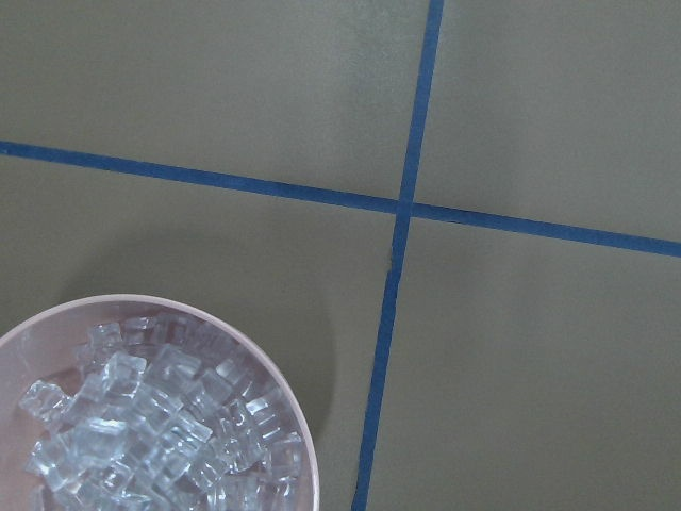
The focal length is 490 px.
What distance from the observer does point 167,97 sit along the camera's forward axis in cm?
35.2

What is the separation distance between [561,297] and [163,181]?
0.955 ft

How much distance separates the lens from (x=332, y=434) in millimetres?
341

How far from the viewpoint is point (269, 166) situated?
0.349 meters

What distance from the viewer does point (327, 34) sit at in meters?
0.351

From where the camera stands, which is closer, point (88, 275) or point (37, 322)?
point (37, 322)

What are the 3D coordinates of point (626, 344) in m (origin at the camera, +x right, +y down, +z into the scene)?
(0.196, 0.063, 0.339)

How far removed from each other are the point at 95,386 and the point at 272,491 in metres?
0.122

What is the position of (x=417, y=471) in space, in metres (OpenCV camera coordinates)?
(0.052, 0.150, 0.340)

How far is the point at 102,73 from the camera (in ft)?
1.162

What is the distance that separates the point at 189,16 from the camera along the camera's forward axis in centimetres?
35.4

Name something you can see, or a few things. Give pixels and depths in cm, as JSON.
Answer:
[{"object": "ice", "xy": [160, 426], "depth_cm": 28.7}]

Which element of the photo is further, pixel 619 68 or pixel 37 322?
pixel 619 68

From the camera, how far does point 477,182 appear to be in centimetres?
34.5

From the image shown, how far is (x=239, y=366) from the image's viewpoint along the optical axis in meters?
0.291

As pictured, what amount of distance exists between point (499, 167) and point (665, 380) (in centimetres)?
18.6

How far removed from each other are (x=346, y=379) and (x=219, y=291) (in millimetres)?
108
